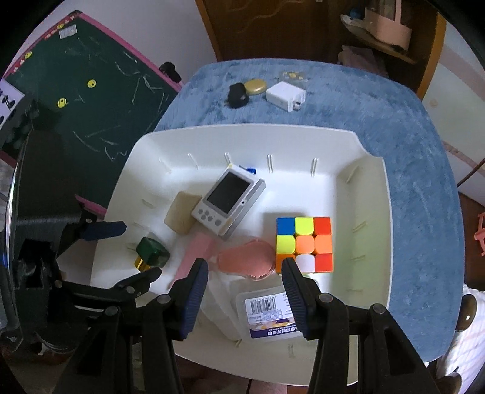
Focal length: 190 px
- What's the camera depth reading for the white charger in millimetres? Answer in JSON.
- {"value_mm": 274}
- Out of the pink case and the cube, which one is the farther away? Answer in JSON.
- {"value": "pink case"}
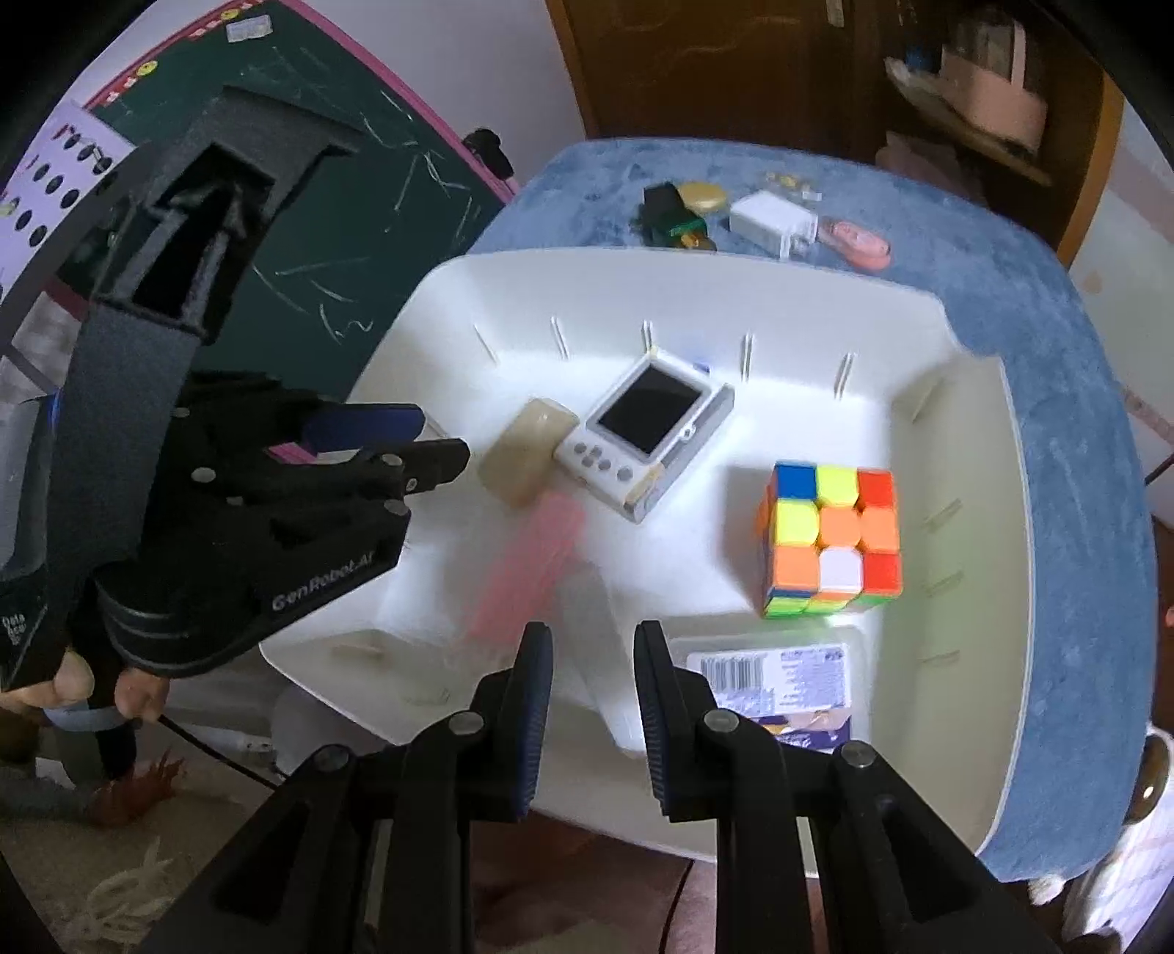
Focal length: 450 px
- What's the camera depth reading for the colour cube in millimetres? Answer in JSON.
- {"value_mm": 155}
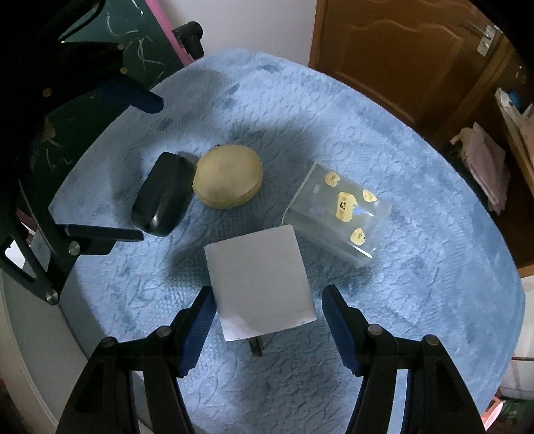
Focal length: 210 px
- What's the camera depth reading for the round beige case in millimetres? Answer in JSON.
- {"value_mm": 134}
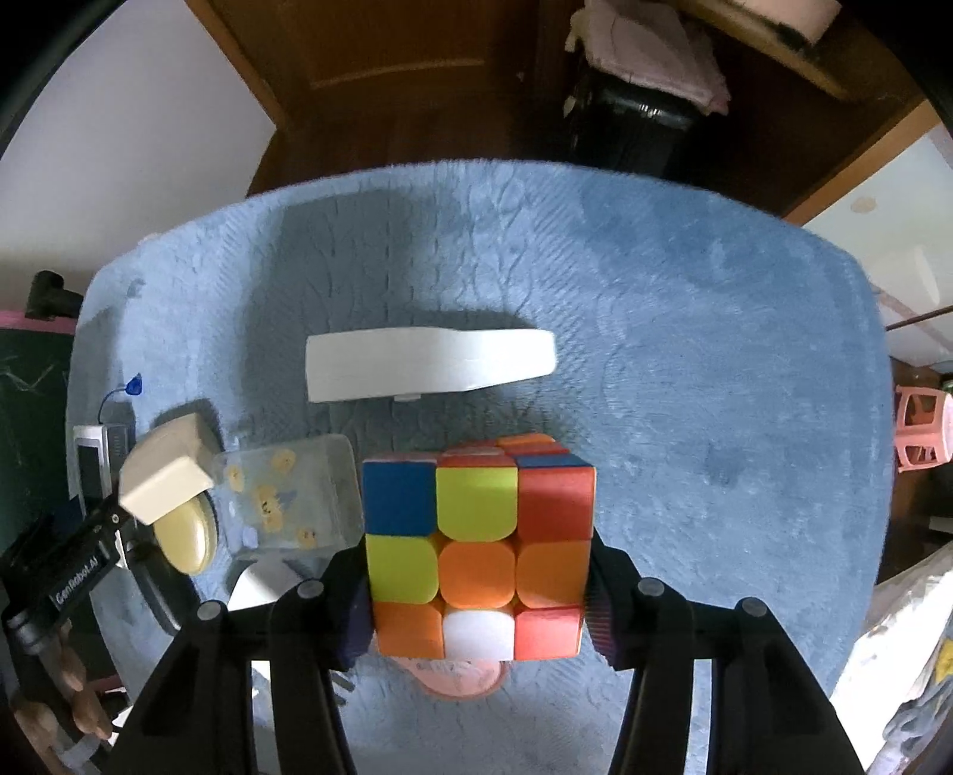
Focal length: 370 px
- What's the camera depth reading for the puzzle cube in millimetres? Answer in JSON.
- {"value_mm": 80}
